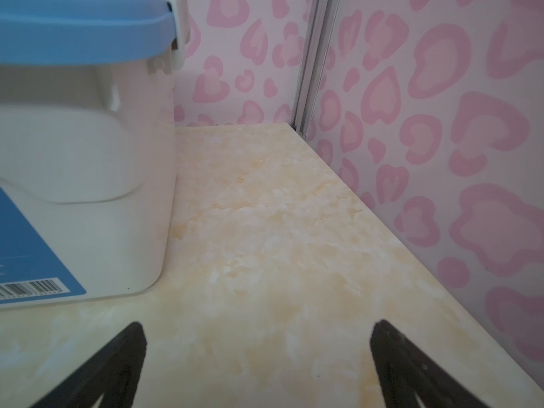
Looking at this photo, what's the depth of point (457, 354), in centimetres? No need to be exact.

19cm

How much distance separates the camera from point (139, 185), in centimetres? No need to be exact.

12cm

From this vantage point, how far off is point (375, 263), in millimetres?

247mm

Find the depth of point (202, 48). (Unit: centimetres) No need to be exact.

38cm

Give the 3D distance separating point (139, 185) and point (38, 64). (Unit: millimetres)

65mm

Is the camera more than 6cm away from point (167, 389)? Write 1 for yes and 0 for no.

1

